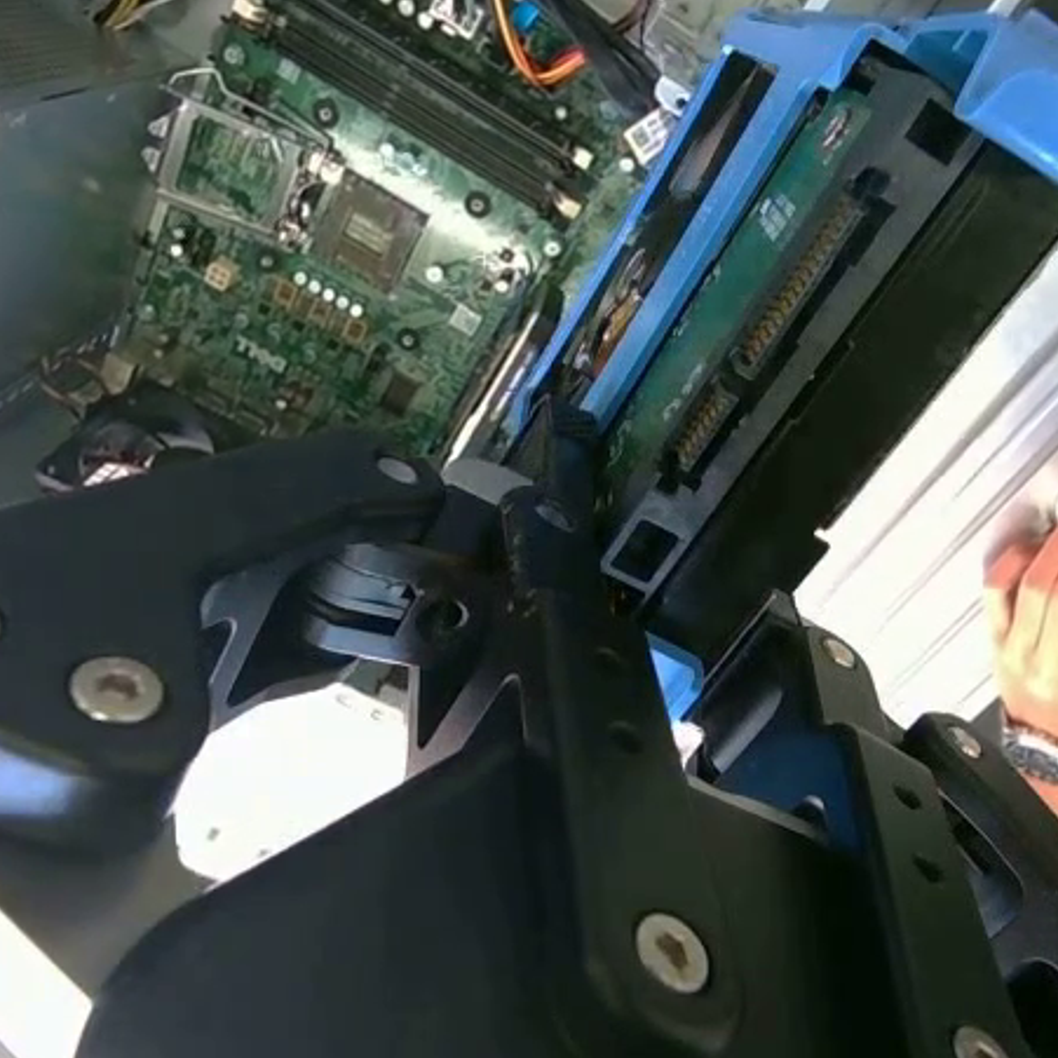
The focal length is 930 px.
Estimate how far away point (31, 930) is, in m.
0.061
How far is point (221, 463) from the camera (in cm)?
9.9
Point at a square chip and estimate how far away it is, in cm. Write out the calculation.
Location: (367, 233)
Edge pixels: (326, 209), (410, 252)
Size in pixels = √((410 − 326)² + (252 − 209)²) = 94 px
True size ≈ 4.2 cm
Depth = focal length × true size ÷ size in pixels = 930 × 4.2 ÷ 94 = 41.6 cm
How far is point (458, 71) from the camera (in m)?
0.383
